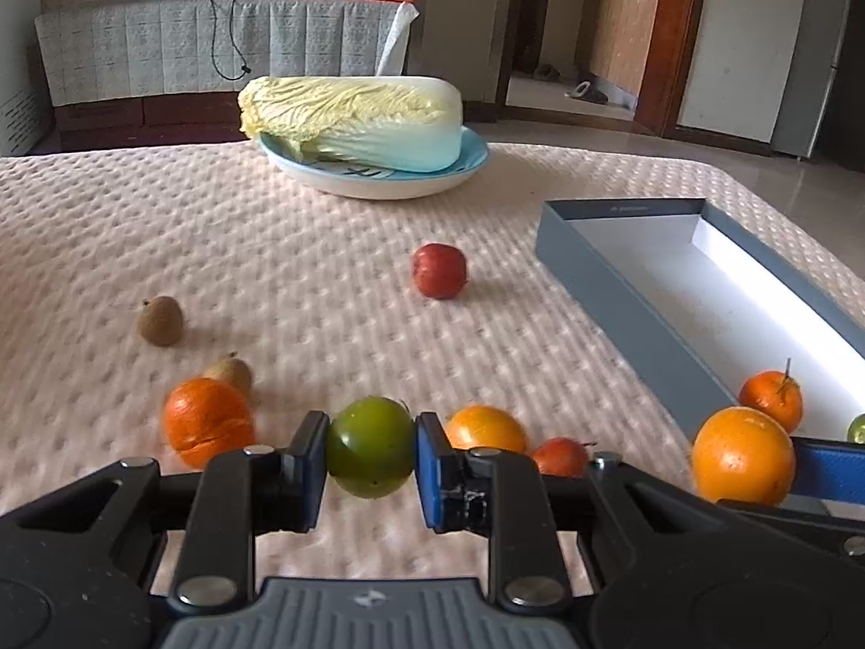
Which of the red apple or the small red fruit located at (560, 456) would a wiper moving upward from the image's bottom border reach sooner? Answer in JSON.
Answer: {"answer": "the small red fruit"}
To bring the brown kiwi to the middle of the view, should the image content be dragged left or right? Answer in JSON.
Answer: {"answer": "right"}
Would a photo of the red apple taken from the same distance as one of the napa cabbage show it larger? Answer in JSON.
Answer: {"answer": "no"}
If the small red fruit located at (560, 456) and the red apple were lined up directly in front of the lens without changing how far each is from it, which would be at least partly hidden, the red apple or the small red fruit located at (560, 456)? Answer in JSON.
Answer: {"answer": "the red apple"}
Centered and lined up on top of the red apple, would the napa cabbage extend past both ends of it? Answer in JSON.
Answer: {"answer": "yes"}
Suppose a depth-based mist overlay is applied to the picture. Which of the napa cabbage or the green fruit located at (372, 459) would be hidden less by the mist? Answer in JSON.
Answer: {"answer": "the green fruit"}
